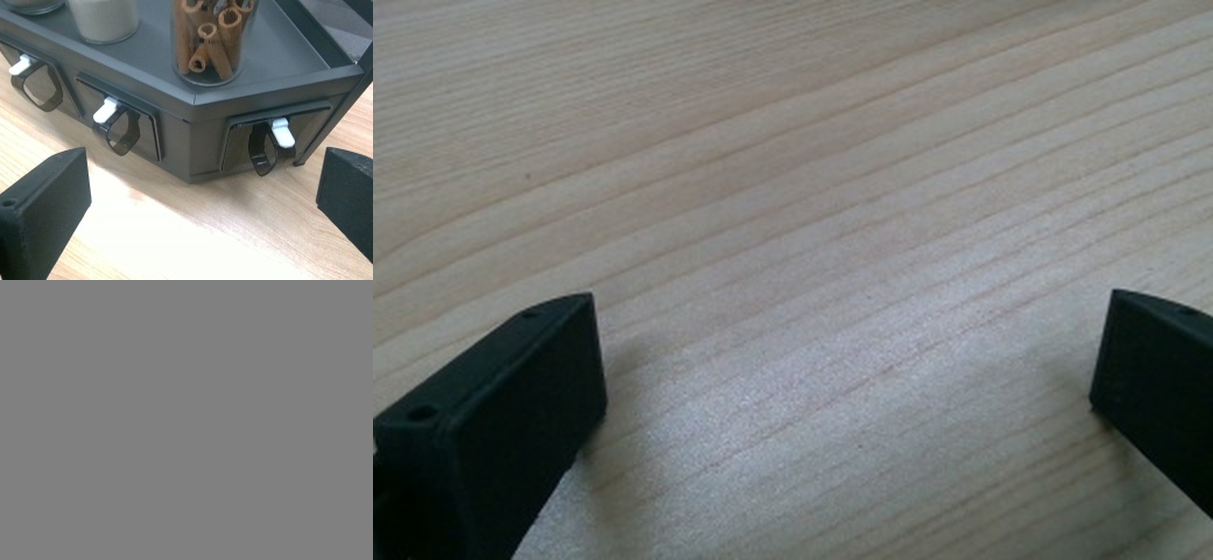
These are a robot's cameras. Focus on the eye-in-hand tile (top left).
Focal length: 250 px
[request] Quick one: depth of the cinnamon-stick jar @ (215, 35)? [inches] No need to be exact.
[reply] Estimated at 6 inches.
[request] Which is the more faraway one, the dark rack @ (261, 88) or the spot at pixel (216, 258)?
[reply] That's the spot at pixel (216, 258).
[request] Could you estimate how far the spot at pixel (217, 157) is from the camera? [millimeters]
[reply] Somewhere near 219 millimeters.
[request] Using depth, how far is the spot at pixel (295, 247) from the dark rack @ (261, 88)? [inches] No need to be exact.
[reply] Looks like 6 inches.
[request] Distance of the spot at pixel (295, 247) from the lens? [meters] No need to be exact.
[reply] Roughly 0.23 meters from the viewpoint.
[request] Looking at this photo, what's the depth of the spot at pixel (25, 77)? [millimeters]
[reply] Approximately 224 millimeters.
